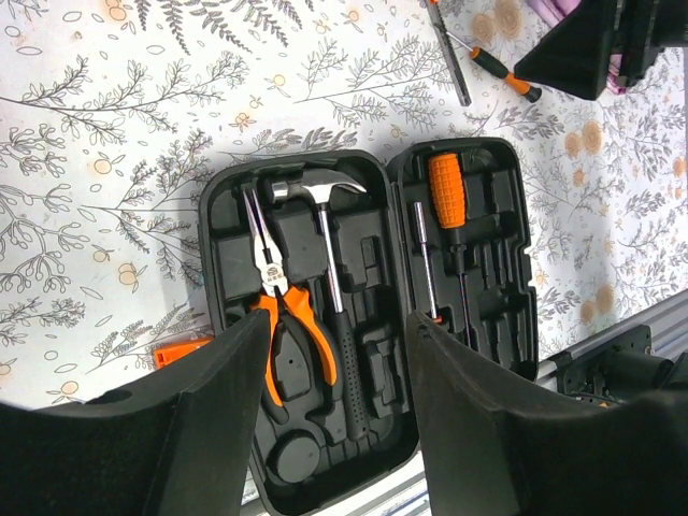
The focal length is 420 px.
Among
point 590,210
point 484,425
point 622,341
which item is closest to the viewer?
point 484,425

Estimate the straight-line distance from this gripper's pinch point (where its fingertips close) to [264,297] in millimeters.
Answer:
142

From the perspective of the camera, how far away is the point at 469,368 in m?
0.090

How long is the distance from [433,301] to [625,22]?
9.43 inches

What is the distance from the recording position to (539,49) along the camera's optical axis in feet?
1.091

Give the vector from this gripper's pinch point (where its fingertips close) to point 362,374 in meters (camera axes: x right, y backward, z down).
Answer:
(0.016, -0.182, 0.069)

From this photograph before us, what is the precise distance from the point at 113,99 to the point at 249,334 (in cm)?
21.6

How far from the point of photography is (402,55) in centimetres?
35.5

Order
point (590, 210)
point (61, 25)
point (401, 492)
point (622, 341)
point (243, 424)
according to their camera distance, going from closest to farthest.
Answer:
point (243, 424) < point (61, 25) < point (401, 492) < point (590, 210) < point (622, 341)

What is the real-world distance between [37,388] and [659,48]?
0.468 metres

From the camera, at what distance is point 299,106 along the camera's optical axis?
31.2 cm

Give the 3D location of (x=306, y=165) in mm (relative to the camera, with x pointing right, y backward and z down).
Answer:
(-27, -286, -67)

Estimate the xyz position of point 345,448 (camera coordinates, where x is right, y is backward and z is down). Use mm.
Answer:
(-1, -336, 150)

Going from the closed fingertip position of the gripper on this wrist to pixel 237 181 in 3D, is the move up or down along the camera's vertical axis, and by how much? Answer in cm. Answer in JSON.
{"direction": "up", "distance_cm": 7.2}

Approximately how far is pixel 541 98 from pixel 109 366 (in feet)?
1.548

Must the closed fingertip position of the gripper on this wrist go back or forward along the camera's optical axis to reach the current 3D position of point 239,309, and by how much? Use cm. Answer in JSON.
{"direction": "forward", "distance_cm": 12.3}

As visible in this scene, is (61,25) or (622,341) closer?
(61,25)

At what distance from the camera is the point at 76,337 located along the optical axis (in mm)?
249

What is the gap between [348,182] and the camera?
0.305m

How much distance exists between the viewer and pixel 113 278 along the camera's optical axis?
0.843ft

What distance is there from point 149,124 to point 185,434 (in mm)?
248

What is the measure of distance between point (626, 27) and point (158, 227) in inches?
13.58

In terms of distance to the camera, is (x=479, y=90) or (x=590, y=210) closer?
(x=479, y=90)

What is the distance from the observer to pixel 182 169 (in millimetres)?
274

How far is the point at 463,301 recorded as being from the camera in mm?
370

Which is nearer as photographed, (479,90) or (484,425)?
(484,425)

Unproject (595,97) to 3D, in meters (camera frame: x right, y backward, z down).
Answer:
(0.191, -0.319, -0.128)
